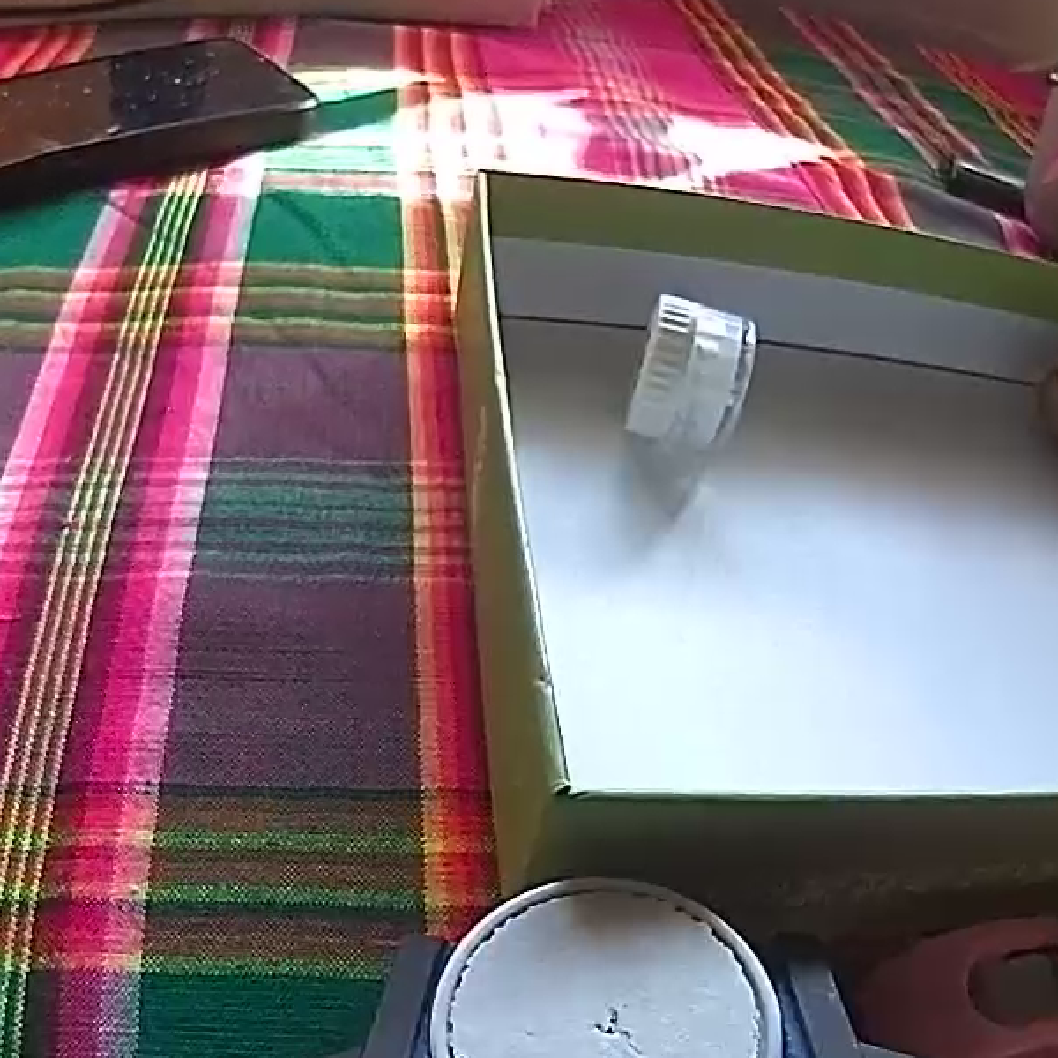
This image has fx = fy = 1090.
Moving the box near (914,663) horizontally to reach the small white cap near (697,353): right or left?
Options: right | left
left

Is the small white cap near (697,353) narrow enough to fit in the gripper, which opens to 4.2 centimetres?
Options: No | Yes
Yes

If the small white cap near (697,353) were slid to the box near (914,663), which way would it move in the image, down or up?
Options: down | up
down

